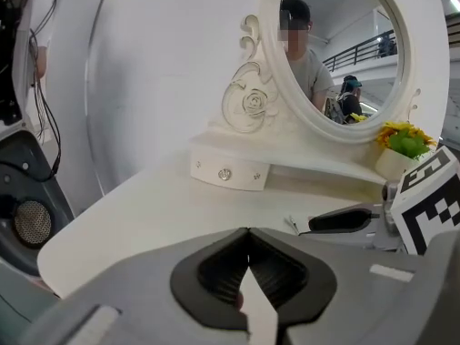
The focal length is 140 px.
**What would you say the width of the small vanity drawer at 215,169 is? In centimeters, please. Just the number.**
6.6

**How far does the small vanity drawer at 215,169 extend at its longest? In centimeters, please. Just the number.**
16.6

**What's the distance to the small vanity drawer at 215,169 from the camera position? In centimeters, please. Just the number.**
27.7

